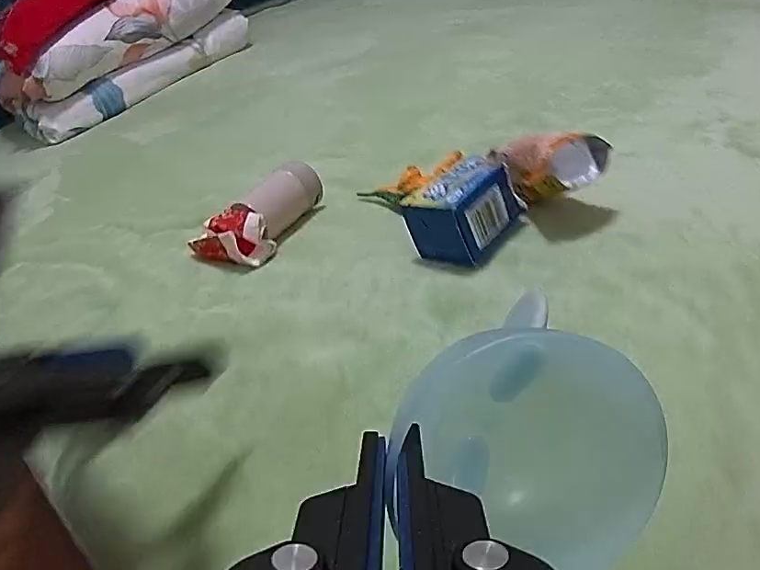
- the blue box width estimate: 0.082 m.
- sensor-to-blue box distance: 0.369 m.
